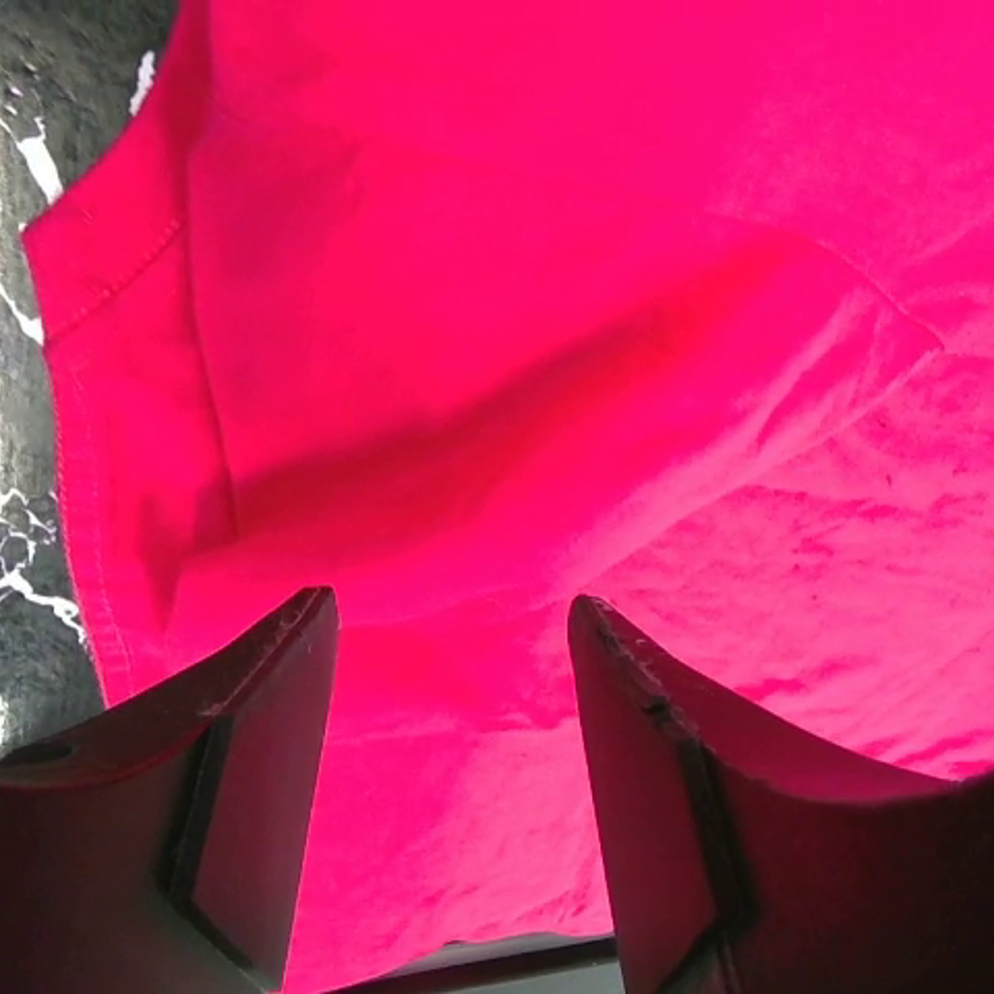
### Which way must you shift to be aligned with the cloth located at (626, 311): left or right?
From what I can see, right.

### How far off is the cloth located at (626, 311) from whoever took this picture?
I'd say 198mm.

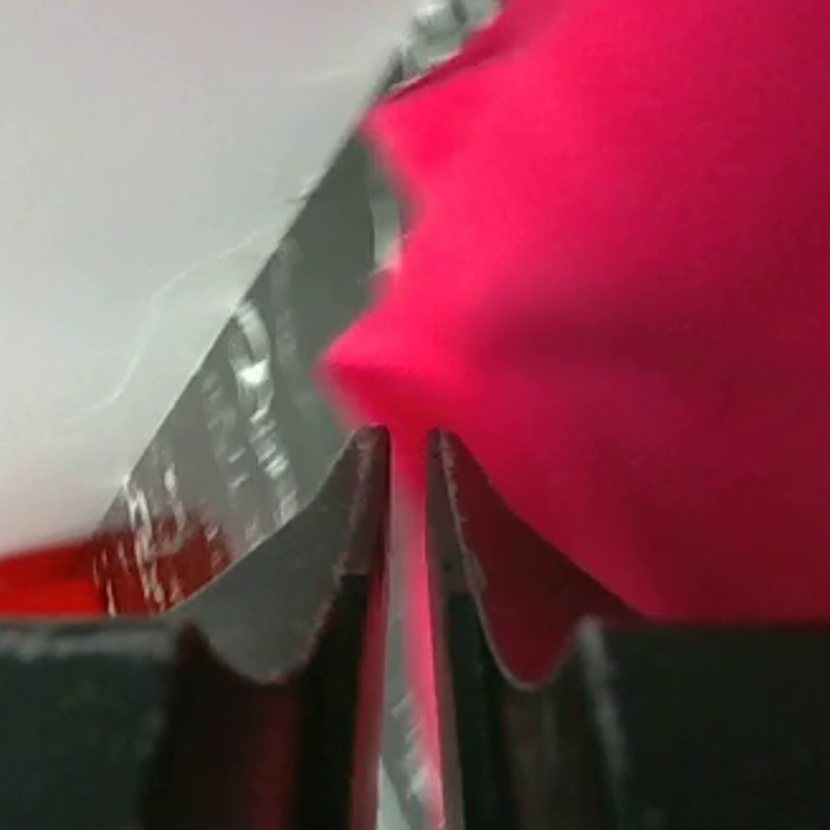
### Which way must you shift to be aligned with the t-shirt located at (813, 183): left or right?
From what I can see, right.

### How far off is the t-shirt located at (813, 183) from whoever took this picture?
I'd say 113mm.

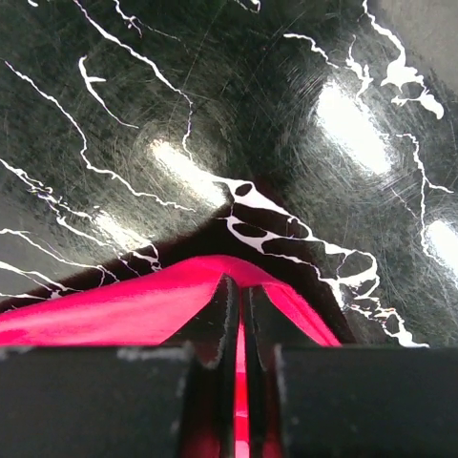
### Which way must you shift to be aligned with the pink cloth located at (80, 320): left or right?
From what I can see, left.

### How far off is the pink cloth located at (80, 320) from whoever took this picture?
I'd say 186mm.

